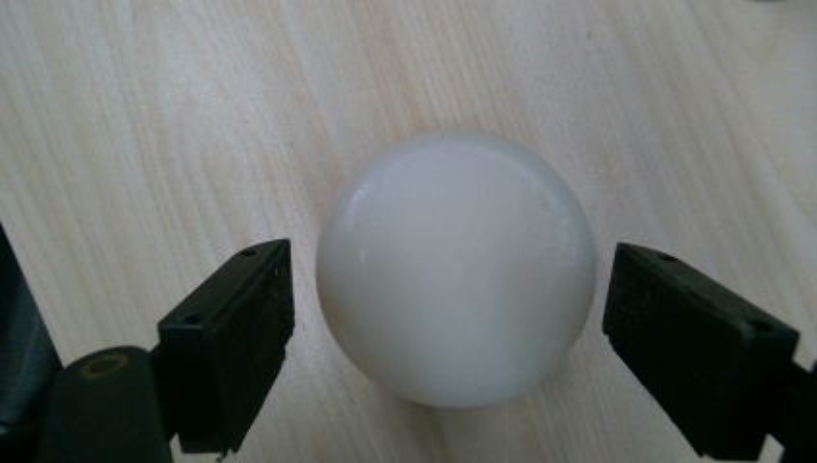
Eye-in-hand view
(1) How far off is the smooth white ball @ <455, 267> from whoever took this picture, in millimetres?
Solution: I'd estimate 92 mm.
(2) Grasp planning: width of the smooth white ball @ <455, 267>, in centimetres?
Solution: I'd put it at 6.3 cm.
